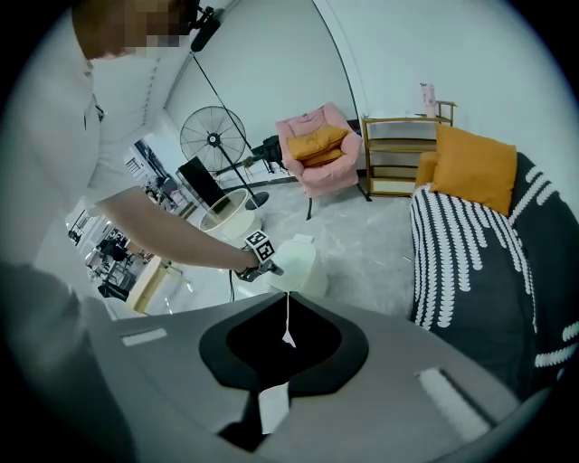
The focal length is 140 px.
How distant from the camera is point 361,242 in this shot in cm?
94.2

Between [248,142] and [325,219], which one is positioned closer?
[325,219]

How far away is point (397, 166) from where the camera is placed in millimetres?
1080

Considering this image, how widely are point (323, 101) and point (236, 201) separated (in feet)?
4.84

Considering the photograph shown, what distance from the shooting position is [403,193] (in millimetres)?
978

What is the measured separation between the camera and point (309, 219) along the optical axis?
4.342 feet

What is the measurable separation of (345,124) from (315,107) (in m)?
0.53

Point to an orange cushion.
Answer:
(471,167)

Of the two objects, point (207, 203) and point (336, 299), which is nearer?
point (336, 299)

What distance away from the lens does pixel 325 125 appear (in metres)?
1.14

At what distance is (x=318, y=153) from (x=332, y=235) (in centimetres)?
67.7

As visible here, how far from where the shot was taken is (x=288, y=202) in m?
1.68

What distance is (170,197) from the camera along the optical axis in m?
3.37

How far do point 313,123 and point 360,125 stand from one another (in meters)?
0.47

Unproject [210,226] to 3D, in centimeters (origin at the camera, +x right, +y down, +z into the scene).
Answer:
(-79.8, -1.1, 124.4)

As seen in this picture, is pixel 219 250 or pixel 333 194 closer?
pixel 219 250

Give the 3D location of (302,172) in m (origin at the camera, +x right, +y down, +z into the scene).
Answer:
(0.093, -0.435, 1.027)

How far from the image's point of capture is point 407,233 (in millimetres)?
823
